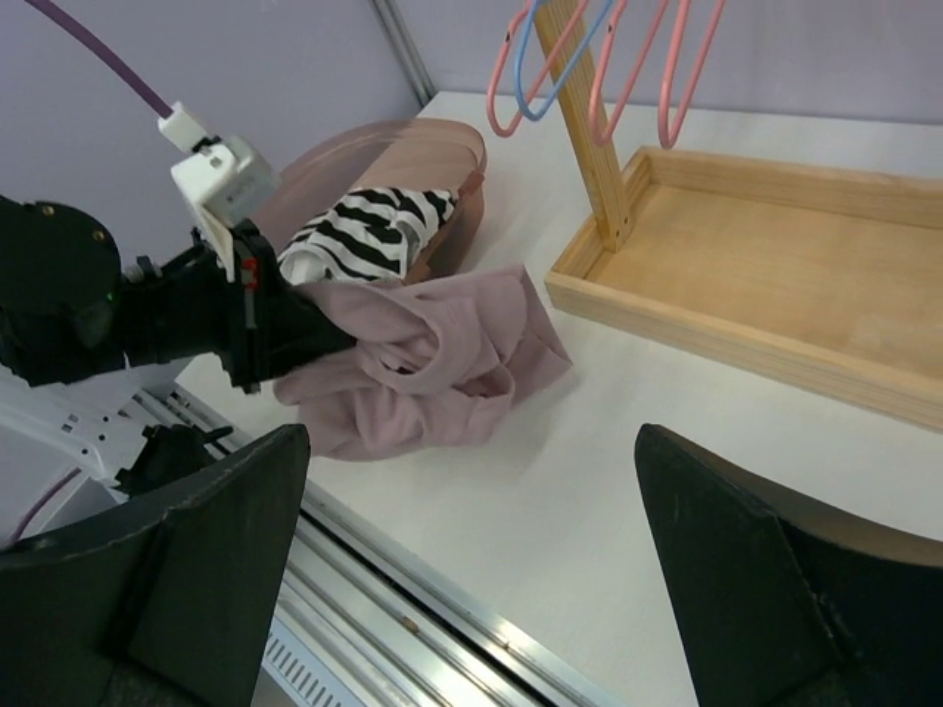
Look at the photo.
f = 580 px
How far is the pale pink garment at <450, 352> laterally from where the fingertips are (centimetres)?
Left: 1.7 cm
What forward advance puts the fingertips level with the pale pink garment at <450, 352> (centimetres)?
19.3 cm
